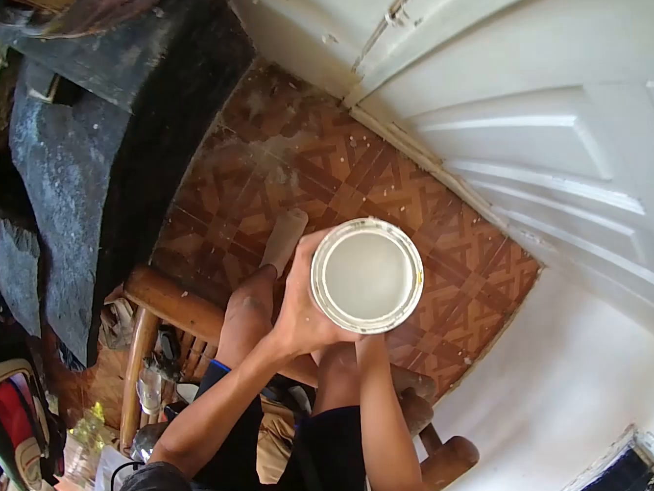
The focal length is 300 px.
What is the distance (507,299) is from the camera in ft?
3.603

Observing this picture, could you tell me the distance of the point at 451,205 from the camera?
37.86 inches

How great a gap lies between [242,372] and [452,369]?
1142 millimetres

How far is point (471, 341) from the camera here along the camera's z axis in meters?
1.153

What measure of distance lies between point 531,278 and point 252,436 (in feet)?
4.017

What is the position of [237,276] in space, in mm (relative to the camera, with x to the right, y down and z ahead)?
(-292, 97, 951)

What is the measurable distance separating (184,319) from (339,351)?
34.3 centimetres

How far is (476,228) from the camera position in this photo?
0.995 metres

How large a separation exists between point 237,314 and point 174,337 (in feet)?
1.192

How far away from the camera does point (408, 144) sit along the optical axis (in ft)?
2.655

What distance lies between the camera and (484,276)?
1.060 m

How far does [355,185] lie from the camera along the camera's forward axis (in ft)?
3.058

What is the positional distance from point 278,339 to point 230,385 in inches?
3.60

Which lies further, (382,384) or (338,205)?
(338,205)

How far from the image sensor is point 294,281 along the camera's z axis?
13.20 inches

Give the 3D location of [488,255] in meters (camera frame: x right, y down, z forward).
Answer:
(0.612, 0.037, 1.030)

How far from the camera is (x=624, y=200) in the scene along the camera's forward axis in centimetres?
24.1

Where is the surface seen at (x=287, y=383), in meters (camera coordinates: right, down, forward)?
(-0.125, 0.398, 0.809)

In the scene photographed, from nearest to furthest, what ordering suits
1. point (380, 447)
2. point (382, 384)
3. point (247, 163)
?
point (380, 447) → point (382, 384) → point (247, 163)

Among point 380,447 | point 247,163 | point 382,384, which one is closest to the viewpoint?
point 380,447

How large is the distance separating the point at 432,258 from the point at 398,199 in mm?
245

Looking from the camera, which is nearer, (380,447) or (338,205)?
(380,447)

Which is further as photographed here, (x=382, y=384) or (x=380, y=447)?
(x=382, y=384)
